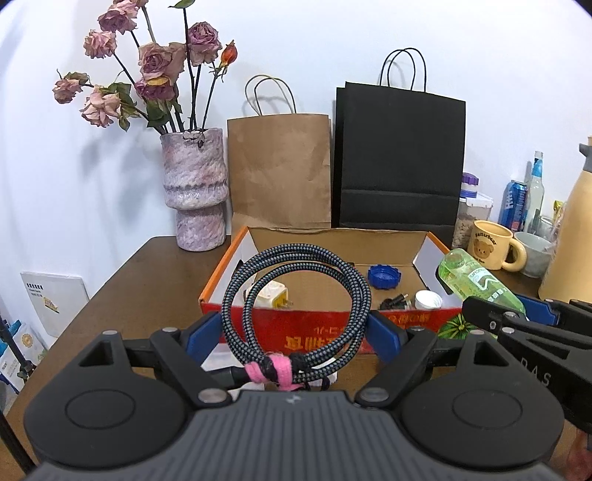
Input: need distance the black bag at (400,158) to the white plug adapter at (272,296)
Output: About 33.8 cm
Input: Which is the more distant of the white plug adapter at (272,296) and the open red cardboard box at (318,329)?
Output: The white plug adapter
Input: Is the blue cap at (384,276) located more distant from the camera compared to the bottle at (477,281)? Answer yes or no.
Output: Yes
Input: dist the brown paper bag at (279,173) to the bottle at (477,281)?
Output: About 42.3 cm
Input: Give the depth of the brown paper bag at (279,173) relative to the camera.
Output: About 52.1 cm
